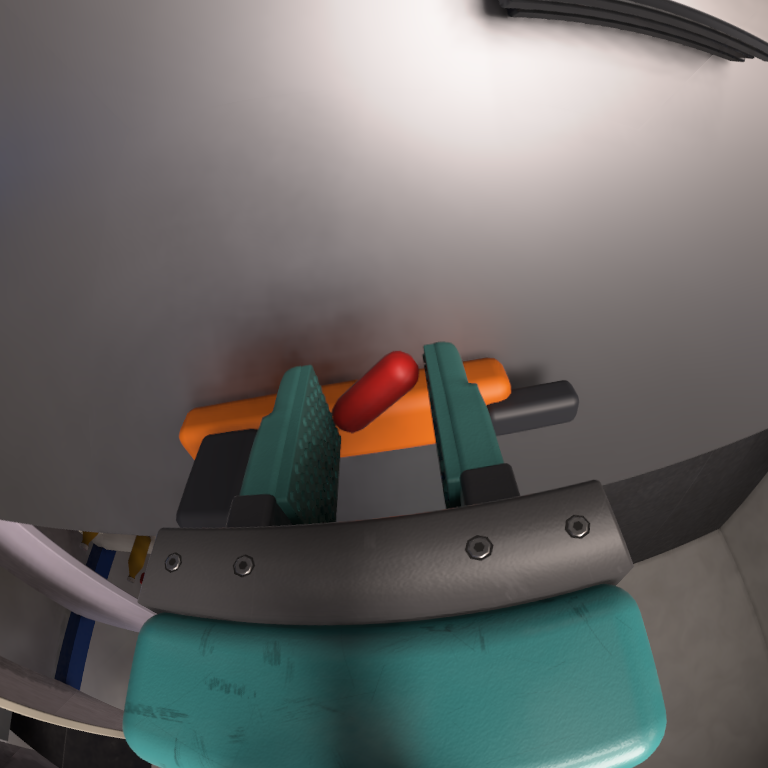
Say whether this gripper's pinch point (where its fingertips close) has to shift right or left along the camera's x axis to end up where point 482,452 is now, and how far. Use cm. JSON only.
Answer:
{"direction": "right", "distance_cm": 2.4}

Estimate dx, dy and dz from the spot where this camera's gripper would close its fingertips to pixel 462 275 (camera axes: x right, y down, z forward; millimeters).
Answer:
(44, -63, 62)

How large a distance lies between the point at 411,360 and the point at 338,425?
0.108 ft

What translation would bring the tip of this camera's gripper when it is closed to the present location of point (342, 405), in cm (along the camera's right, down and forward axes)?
(-1.1, 0.2, -1.0)

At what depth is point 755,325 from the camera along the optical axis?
8.33 inches

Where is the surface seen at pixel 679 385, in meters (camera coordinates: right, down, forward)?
(0.252, 0.001, 0.253)

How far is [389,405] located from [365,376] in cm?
1.2

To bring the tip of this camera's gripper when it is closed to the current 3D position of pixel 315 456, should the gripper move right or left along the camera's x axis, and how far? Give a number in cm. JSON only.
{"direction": "left", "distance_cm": 1.8}

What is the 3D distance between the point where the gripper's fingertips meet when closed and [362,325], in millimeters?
90

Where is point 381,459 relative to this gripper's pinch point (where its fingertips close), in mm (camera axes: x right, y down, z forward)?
(0, 55, 160)

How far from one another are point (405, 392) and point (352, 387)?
0.018 m

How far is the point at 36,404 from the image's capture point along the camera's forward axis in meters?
0.244

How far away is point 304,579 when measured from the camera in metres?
0.059

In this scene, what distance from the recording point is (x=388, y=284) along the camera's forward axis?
0.196 m

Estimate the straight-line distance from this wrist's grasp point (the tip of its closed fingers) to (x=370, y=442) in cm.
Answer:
10.0

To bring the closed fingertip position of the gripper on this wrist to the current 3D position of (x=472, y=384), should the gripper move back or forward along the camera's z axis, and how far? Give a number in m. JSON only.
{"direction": "back", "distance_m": 0.033}

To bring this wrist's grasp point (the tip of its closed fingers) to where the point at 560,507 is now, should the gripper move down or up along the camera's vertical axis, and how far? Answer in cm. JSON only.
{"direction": "down", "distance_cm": 1.8}

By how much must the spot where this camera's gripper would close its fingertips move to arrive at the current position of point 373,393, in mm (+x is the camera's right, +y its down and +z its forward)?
(-1, -2, -17)

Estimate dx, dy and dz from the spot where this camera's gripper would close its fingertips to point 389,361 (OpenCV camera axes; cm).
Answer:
(0.4, -1.1, -2.0)

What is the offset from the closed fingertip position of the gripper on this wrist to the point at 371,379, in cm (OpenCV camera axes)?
(-0.2, -0.6, -1.7)
